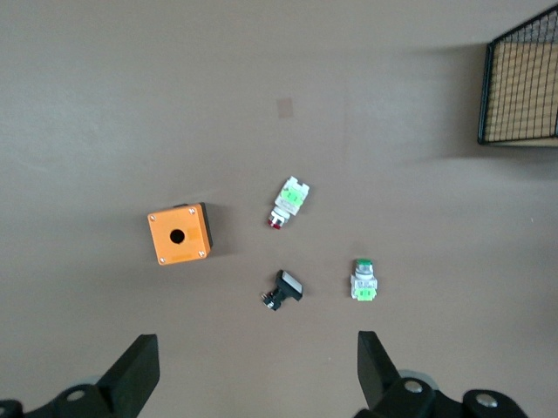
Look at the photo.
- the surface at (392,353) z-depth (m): 0.603
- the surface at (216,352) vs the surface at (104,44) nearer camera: surface at (104,44)
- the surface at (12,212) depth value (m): 0.535
